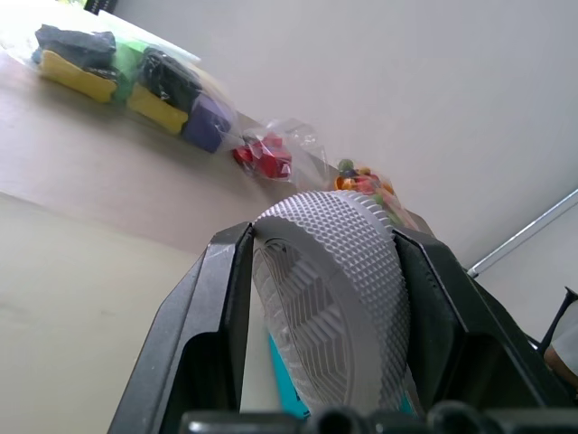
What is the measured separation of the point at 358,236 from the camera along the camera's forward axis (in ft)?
0.27

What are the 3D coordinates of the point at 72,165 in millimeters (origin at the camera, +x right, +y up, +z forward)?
(-172, 41, 284)

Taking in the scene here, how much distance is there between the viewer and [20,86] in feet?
1.02

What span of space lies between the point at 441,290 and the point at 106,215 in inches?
10.43

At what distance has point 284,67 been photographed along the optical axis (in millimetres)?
755

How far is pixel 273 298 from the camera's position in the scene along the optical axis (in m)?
0.11

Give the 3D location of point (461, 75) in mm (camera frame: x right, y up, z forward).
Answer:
(427, 344, 856)

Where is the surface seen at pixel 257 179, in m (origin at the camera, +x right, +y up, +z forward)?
(-0.039, 0.049, 0.471)

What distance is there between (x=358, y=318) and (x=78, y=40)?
388 mm

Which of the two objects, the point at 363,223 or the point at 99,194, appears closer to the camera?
the point at 363,223

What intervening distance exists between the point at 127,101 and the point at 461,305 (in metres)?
0.40

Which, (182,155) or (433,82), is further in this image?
(433,82)

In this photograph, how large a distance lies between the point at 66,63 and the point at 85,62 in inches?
0.64

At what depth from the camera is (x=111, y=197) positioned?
0.29m

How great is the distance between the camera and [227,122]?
0.43 m

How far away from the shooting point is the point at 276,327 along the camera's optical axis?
0.11m

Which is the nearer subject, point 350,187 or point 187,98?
point 187,98

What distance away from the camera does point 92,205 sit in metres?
0.27

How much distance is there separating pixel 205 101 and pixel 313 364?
0.37 meters

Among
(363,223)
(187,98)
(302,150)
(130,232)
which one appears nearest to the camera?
(363,223)

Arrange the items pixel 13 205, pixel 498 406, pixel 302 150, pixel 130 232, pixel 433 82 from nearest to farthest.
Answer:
pixel 498 406, pixel 13 205, pixel 130 232, pixel 302 150, pixel 433 82

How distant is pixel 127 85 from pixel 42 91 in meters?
0.08

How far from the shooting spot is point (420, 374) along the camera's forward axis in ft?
0.23
